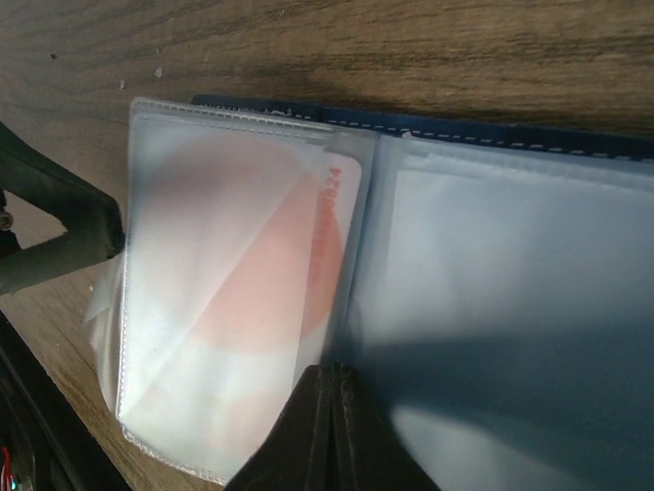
Question: When you look at this photo, can you tell me which of the two, the surface at (226, 426) or the surface at (643, 303), is positioned farther away from the camera that took it?
Answer: the surface at (226, 426)

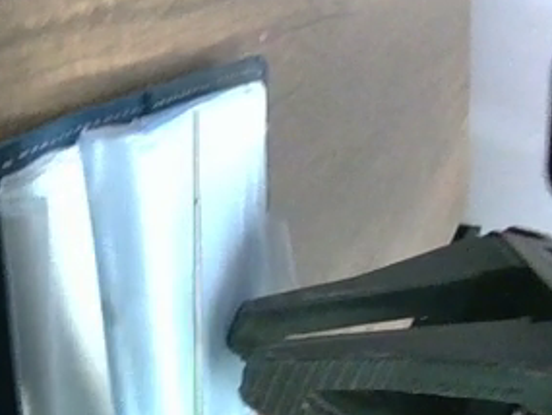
Question: When you look at this photo, can you tell me which of the two, the surface at (68, 210) or the surface at (394, 113), is positioned farther away from the camera that took it?
Answer: the surface at (394, 113)

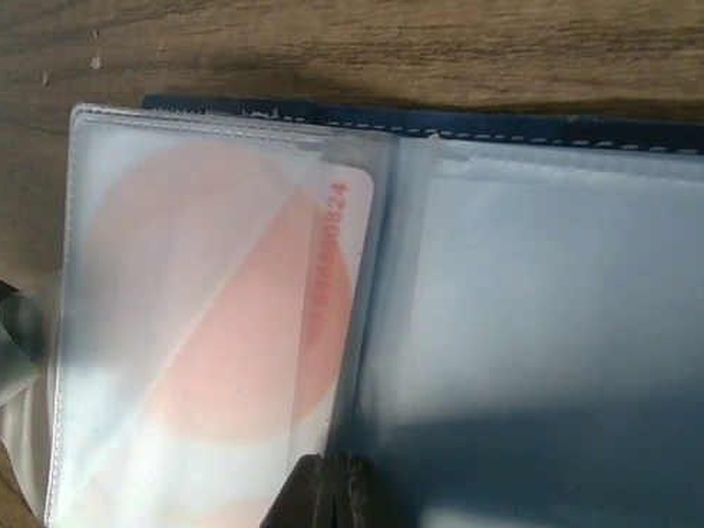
Question: When you look at this photo, can you tell me which of the two, the surface at (516, 398) or the surface at (182, 33), is positioned farther away from the camera that took it?
Answer: the surface at (182, 33)

